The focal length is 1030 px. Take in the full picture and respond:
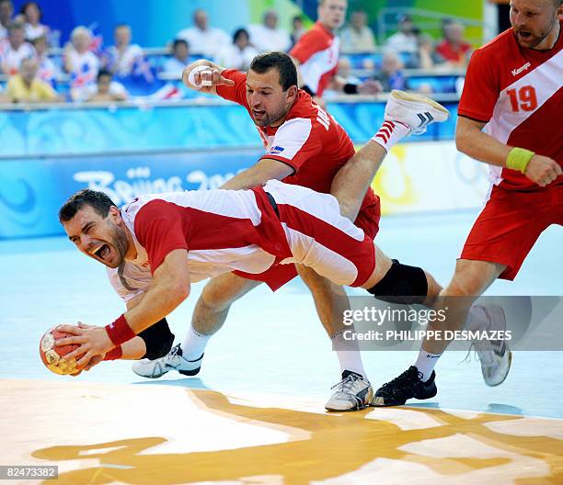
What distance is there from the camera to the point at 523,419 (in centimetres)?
478

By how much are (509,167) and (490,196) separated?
677 mm

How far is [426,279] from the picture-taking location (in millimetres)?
5613

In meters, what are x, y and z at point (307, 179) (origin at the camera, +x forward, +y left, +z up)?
(5.86, -0.15, 0.36)

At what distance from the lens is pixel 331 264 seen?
16.8ft

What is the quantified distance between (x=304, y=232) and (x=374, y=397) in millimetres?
934

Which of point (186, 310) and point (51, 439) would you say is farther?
point (186, 310)

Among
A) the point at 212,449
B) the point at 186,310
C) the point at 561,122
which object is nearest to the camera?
the point at 212,449

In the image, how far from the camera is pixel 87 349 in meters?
4.23

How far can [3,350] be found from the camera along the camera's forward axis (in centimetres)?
673

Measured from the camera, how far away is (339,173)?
19.0 ft

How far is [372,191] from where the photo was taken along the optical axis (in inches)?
240

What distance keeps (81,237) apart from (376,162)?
6.49 ft

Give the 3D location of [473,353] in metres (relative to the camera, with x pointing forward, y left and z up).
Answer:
(6.46, -1.20, -0.69)

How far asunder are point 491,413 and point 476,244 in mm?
855

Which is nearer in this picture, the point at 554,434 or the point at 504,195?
the point at 554,434

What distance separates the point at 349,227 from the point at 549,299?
3.35m

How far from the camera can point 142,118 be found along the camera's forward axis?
45.1 feet

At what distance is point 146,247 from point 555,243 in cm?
830

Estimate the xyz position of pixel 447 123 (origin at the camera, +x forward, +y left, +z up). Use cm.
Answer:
(1566, -251, 180)

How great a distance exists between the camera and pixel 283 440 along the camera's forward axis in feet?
14.9

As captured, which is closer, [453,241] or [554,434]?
[554,434]

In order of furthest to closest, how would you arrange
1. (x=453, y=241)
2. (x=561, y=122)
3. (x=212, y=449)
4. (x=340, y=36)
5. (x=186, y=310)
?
(x=340, y=36), (x=453, y=241), (x=186, y=310), (x=561, y=122), (x=212, y=449)
